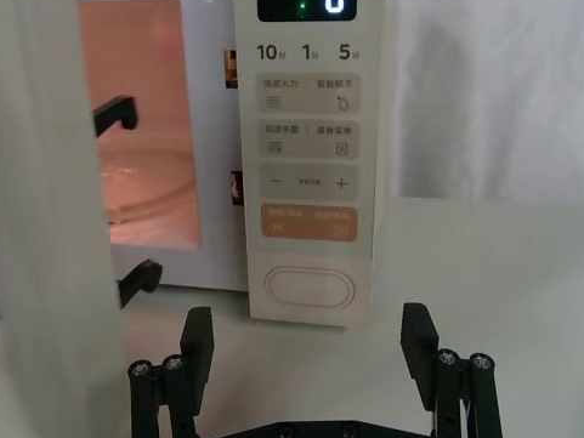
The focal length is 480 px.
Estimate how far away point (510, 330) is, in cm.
32.5
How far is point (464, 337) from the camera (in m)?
0.32
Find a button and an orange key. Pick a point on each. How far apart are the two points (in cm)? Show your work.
Button: at (310, 288), depth ≈ 30.7 cm
Orange key: at (310, 225), depth ≈ 29.1 cm
Difference in the image plane ≈ 4.3 cm
Depth difference = 30.7 − 29.1 = 1.6 cm
Distance = √(difference in the image plane² + depth difference²) = √(4.3² + 1.6²) = 4.6 cm
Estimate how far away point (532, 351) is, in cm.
30.6
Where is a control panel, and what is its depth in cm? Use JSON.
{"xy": [307, 128], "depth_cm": 27.2}
